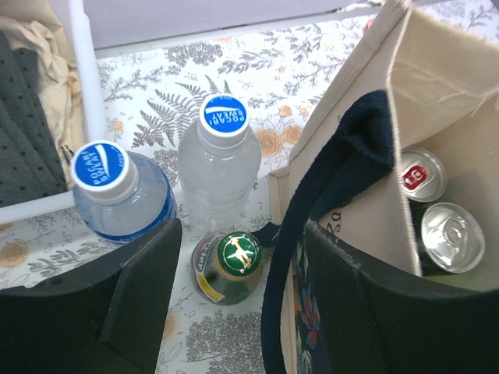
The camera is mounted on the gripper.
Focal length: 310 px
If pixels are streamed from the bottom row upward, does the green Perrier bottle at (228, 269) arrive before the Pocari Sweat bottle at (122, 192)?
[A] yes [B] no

A

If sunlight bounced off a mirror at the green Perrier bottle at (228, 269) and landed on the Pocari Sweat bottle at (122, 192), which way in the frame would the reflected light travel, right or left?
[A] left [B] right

A

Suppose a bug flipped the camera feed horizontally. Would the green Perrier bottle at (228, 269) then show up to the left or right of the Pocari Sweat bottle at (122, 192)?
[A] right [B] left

B

